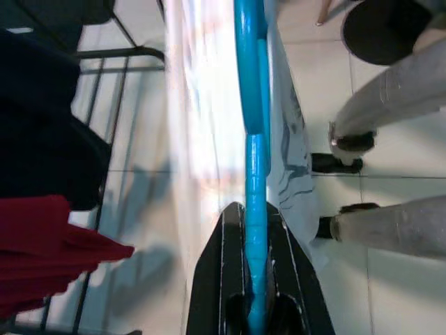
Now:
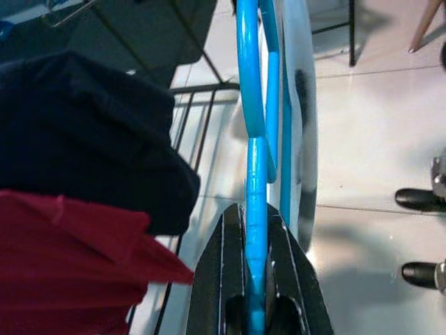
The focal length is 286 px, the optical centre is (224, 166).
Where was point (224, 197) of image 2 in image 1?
[147, 170]
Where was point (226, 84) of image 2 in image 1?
[142, 49]
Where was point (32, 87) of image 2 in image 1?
out of view
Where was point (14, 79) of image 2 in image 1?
out of view
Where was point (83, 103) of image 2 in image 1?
out of view
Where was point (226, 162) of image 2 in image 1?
[145, 134]
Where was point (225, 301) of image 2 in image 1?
on the gripper
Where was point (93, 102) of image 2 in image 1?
out of view
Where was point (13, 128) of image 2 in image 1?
out of view
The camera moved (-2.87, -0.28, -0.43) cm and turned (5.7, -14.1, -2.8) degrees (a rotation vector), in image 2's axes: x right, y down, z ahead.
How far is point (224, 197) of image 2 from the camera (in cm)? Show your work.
In image 1: (147, 170)
Lens distortion: small
Corrected for the turn = (147, 170) rotated by (-5.7, 14.1, 2.8) degrees = (218, 196)
Disparity in x = 218 − 224 = -6 px, too small to triangulate
Depth ≈ 101.8 cm
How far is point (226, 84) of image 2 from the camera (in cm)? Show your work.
In image 1: (142, 49)
Lens distortion: small
Corrected for the turn = (142, 49) rotated by (-5.7, 14.1, 2.8) degrees = (221, 83)
Disparity in x = 221 − 226 = -5 px, too small to triangulate
Depth ≈ 109.0 cm
